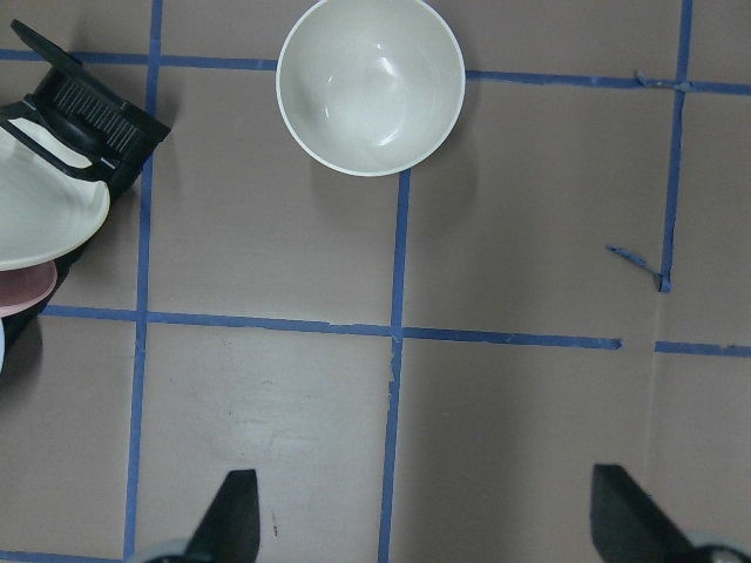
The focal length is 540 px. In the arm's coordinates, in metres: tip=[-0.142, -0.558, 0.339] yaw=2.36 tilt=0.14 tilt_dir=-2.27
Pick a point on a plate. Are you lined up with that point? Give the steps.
Plate: pixel (53, 211)
Where the gripper would land: (400, 353)
Gap right in the image: about -0.291 m
Gap up in the image: about 0.131 m
Image right, in the arm's axes = (cos(yaw), sin(yaw)) = (cos(2.36), sin(2.36)) = (-0.710, 0.704)
Image up, in the arm's axes = (-sin(yaw), cos(yaw)) = (-0.704, -0.710)
Move = gap right * image right + gap up * image up = -0.291 * (-0.710, 0.704) + 0.131 * (-0.704, -0.710) = (0.114, -0.298) m
Goal = tip + move = (-0.142, -0.558) + (0.114, -0.298) = (-0.028, -0.856) m
Length of the move = sqrt(0.114^2 + (-0.298)^2) = 0.319 m
Lined up (within 0.02 m)? 0.319 >= 0.02, so no
